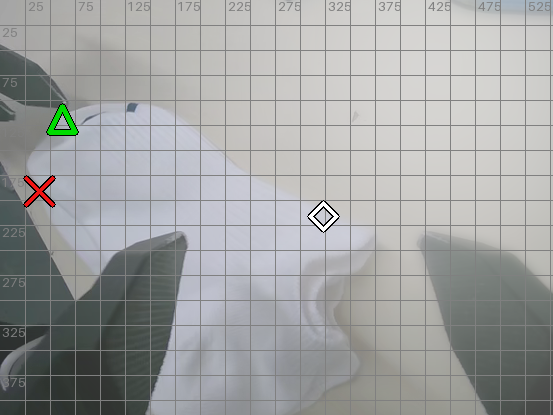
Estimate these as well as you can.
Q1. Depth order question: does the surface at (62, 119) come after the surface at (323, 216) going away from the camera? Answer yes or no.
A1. Yes

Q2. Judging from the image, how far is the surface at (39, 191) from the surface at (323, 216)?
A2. Approximately 183 mm

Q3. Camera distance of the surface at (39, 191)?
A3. Approximately 215 mm

